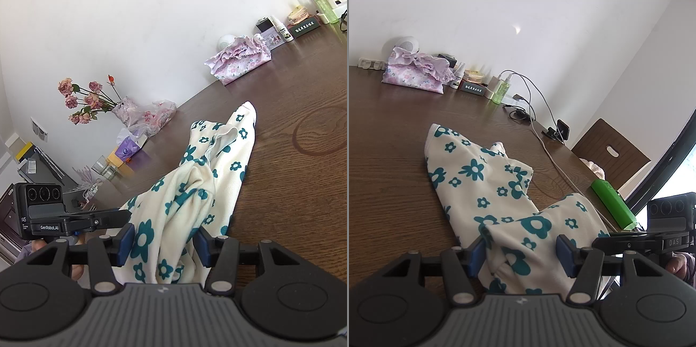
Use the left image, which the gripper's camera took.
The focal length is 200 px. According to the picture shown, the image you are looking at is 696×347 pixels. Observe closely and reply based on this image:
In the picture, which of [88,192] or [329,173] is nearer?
[329,173]

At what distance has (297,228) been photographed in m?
0.119

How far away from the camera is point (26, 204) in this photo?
22.5 cm

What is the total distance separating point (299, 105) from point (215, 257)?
0.758ft

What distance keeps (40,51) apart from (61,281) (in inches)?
66.56

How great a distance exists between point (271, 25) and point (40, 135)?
2.847 metres

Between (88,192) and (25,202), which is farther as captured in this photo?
(88,192)

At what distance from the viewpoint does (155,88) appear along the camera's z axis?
955 mm

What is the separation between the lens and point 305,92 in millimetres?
218

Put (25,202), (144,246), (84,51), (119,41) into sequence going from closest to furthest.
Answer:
1. (144,246)
2. (25,202)
3. (119,41)
4. (84,51)

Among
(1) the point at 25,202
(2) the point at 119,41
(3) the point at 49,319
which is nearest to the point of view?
(3) the point at 49,319

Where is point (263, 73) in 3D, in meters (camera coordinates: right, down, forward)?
(0.214, -0.237, 0.396)

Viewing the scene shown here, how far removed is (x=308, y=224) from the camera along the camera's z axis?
11.3 cm

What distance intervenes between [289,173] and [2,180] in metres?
4.501

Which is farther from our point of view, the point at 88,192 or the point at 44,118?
the point at 88,192

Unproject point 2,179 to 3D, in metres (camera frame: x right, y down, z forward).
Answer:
(-3.458, 0.091, 2.924)

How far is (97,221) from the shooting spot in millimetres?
200

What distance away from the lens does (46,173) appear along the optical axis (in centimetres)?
286.5

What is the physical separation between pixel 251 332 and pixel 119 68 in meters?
1.136

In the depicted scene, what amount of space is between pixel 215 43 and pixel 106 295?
0.835 metres

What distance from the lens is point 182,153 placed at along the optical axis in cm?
42.1

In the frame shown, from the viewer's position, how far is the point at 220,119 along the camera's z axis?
393mm

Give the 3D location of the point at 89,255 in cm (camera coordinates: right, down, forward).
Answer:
(-3.4, 3.4, 7.2)
